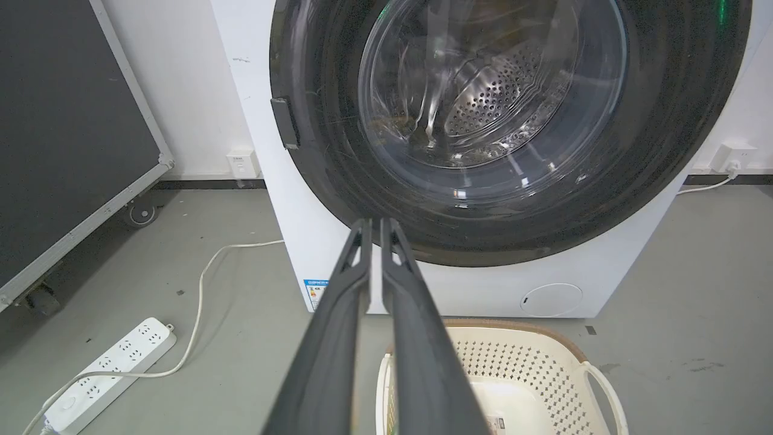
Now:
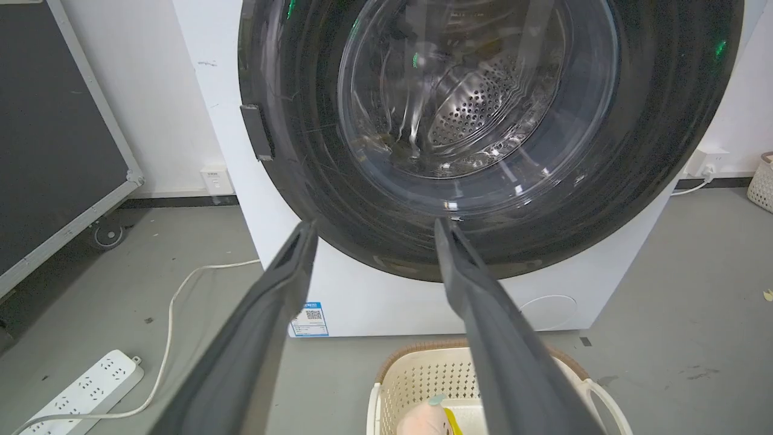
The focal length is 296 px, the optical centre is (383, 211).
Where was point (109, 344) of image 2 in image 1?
[145, 312]
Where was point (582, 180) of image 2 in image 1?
[585, 178]
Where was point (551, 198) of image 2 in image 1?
[554, 192]
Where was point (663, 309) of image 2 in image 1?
[673, 303]
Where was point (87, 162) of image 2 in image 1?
[124, 145]
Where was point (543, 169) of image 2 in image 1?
[550, 163]
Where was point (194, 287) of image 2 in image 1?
[221, 263]
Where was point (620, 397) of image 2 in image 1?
[620, 384]
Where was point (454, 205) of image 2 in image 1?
[463, 194]
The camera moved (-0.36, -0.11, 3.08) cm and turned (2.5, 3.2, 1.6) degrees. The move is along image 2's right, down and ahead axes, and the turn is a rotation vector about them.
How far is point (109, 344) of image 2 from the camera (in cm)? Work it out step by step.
Same point in image 1: (145, 312)
Lens distortion: too large to triangulate
Estimated depth ≈ 64.1 cm
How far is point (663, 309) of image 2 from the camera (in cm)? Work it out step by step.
Same point in image 1: (673, 303)
Lens distortion: too large to triangulate
Estimated depth ≈ 63.1 cm
